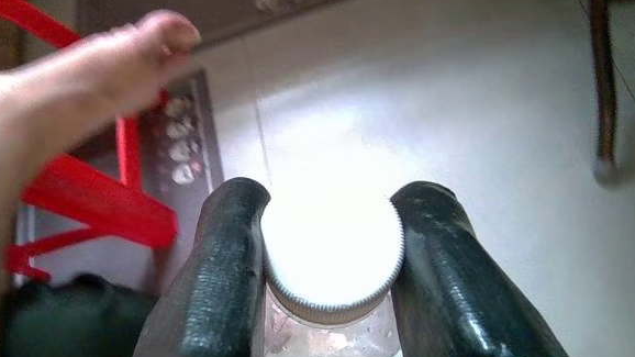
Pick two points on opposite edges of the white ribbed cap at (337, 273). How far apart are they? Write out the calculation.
Actual span: about 2.5 cm
Edge pixels: (327, 189), (343, 323)
Span in pixels = sqrt((343 - 327)^2 + (323 - 189)^2) = 135 px
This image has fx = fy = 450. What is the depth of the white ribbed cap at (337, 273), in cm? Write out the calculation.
Distance = focal length * actual span / span in pixels = 450 * 2.5 / 135 = 8.3 cm
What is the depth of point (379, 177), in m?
0.773
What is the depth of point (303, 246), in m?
0.080
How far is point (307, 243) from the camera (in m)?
0.081
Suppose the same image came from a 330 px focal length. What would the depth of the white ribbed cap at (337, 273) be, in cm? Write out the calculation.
Distance = focal length * actual span / span in pixels = 330 * 2.5 / 135 = 6.1 cm
